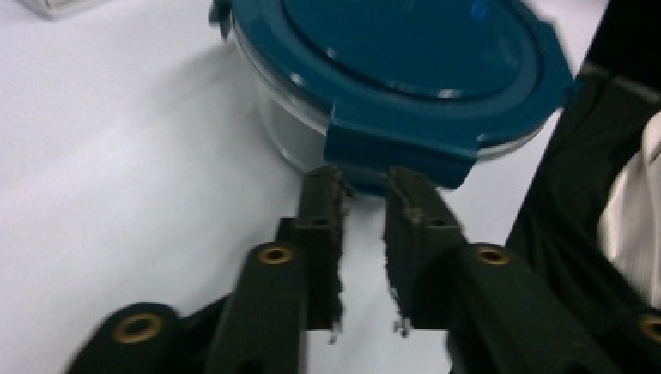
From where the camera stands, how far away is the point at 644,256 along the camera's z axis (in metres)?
0.236

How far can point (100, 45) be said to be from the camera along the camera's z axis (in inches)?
8.18

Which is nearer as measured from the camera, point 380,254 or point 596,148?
point 380,254

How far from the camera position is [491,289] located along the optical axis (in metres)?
0.061

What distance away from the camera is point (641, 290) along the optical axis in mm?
227

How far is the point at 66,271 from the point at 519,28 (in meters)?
0.218

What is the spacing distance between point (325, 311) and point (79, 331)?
0.104 metres

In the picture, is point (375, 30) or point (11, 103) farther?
point (11, 103)

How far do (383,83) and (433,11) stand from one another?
0.057m

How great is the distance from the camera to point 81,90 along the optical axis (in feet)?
0.618

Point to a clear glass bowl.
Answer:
[296, 134]

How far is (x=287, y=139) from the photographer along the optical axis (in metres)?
0.174

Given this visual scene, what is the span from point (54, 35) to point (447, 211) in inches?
9.28

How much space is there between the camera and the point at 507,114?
0.138 metres

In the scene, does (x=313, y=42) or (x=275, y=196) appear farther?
(x=275, y=196)

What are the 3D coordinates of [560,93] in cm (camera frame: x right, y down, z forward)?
(9.3, -3.8, 15.0)

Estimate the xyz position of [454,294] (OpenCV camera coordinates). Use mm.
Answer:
(24, 21, 73)

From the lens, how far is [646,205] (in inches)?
10.23
